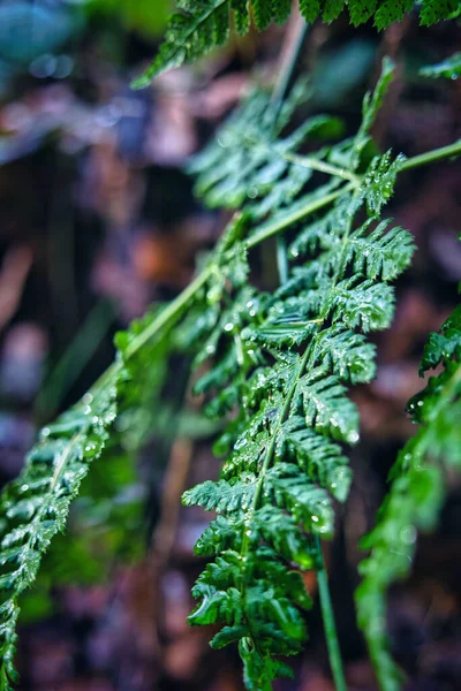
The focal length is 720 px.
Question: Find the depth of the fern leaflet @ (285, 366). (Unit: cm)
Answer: 16.6 centimeters

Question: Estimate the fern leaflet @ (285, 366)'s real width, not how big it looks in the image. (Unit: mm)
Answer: 38 millimeters

